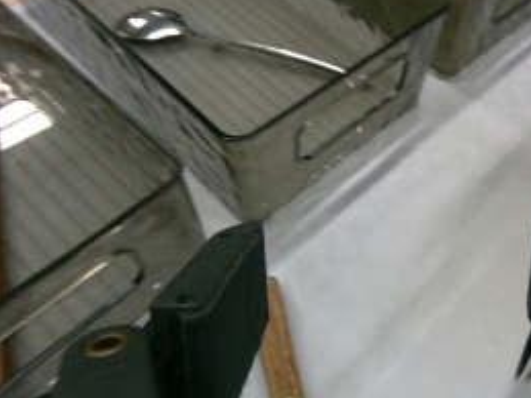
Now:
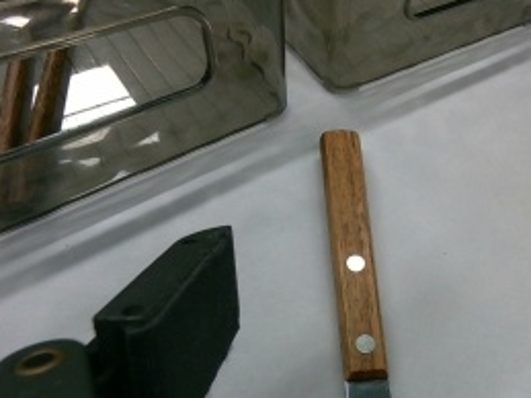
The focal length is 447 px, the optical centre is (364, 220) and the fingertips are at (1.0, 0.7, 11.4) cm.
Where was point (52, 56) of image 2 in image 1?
out of view
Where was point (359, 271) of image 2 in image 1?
out of view
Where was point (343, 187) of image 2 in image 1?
[270, 336]
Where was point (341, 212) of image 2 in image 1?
[271, 360]
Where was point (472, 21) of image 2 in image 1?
[359, 134]
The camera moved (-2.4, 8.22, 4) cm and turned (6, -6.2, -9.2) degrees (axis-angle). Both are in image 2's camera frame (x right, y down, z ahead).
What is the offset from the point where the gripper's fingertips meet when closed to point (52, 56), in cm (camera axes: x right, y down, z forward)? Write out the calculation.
In image 1: out of view, so can't triangulate
Estimated depth ~ 19.9 cm
Right of the camera ~ -14.1 cm
Down from the camera ~ -7.4 cm
Offset = (right, down, depth) - fingertips = (-14.1, -7.4, 19.9) - (1.0, 0.7, 11.4) = (-15.1, -8.1, 8.5) cm
Between the fingers? no
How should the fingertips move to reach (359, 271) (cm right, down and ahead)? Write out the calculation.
In image 1: out of view, so can't triangulate
Estimated depth ~ 14.9 cm
Right of the camera = (x - centre x) * depth / focal length = (359 - 364) * 14.9 / 447 = -0.2 cm
Down from the camera = (y - centre y) * depth / focal length = (271 - 220) * 14.9 / 447 = 1.7 cm
Offset = (right, down, depth) - fingertips = (-0.2, 1.7, 14.9) - (1.0, 0.7, 11.4) = (-1.2, 1.0, 3.5) cm
Between the fingers? no
